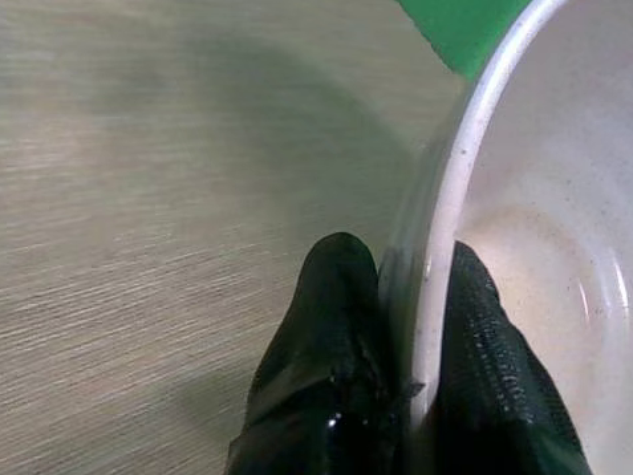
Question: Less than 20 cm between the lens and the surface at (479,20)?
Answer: No.

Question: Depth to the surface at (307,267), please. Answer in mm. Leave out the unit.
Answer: 82

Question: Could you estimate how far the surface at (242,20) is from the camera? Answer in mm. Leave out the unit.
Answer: 286

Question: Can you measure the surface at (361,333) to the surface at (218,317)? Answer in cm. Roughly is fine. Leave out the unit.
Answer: 13

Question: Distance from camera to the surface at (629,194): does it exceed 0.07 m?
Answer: Yes.

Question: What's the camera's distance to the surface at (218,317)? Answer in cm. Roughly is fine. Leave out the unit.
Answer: 19

